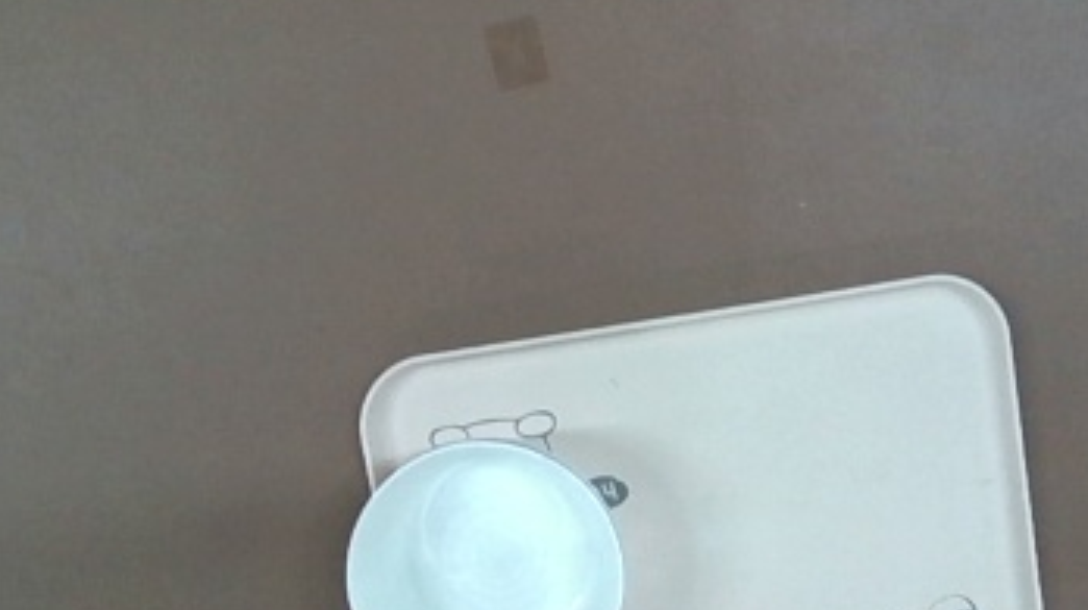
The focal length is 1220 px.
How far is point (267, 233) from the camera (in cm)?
55.7
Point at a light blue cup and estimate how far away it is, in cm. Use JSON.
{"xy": [489, 558], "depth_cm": 56.3}
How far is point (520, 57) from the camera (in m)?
0.550
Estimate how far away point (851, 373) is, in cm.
57.4
